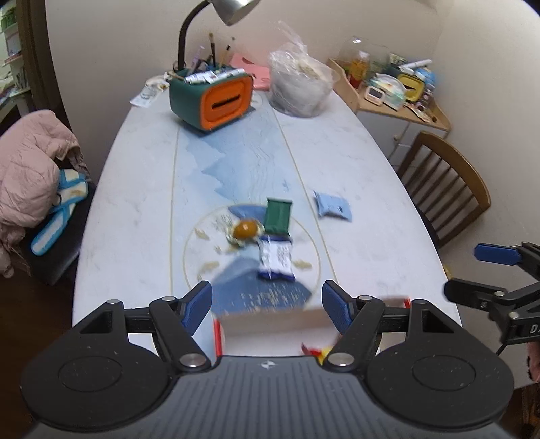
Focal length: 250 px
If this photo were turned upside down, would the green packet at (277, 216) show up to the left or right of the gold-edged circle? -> left
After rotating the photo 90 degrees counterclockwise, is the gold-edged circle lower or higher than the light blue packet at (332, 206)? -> lower
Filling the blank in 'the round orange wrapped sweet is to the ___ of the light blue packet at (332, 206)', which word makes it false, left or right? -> right
